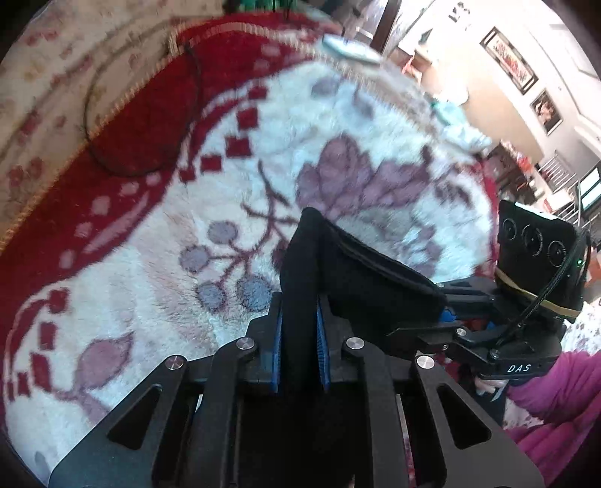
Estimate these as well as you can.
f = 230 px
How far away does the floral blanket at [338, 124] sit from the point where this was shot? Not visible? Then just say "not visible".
It's roughly 201 mm from the lens.
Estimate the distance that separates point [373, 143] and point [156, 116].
Just about 226 mm.
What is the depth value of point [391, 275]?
Looks like 120 mm.
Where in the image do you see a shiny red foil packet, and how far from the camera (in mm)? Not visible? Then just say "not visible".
not visible
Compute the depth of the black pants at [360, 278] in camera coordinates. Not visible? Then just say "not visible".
The depth is 123 mm.
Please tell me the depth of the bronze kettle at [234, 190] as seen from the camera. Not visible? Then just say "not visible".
not visible
